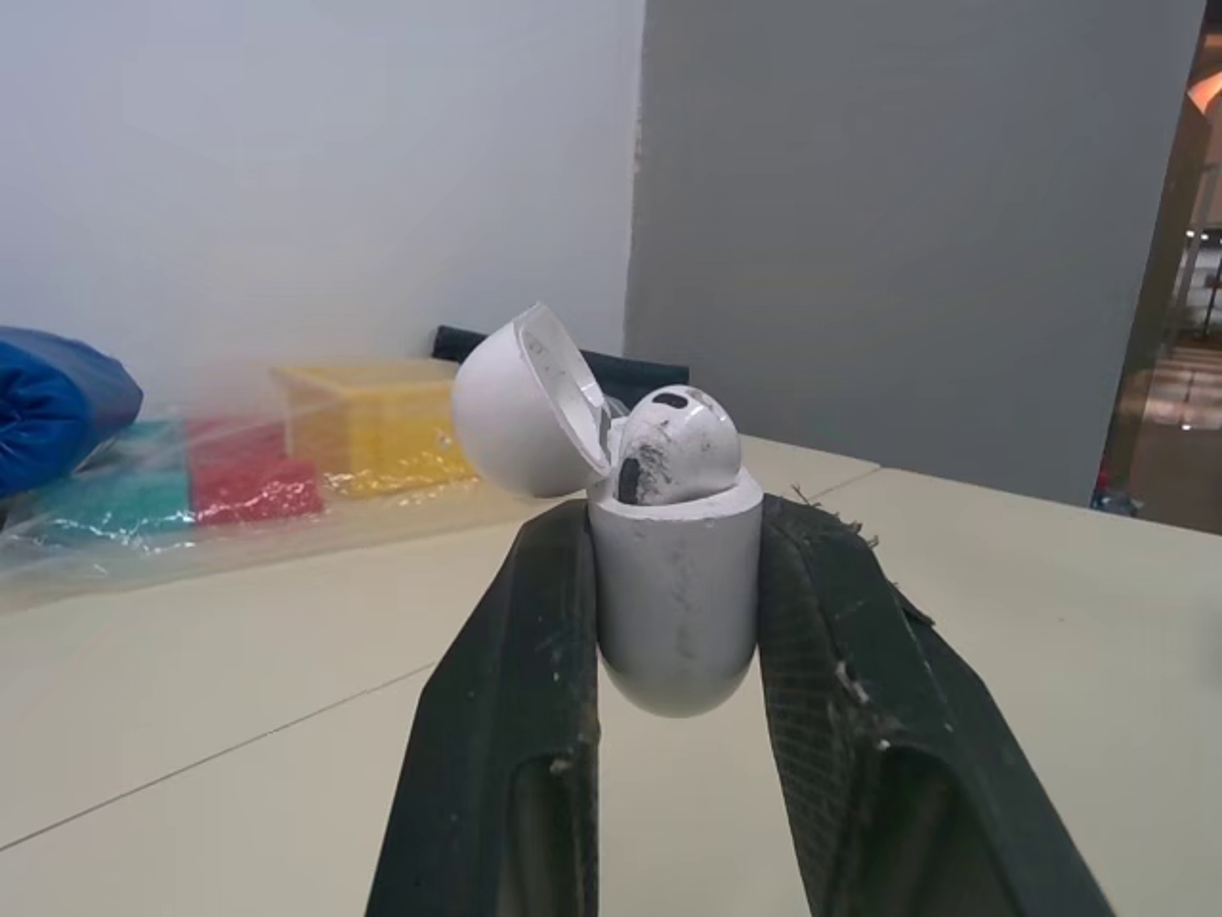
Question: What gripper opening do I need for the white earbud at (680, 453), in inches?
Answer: The white earbud at (680, 453): about 0.5 inches.

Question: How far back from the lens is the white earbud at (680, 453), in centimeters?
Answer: About 8.3 centimeters.

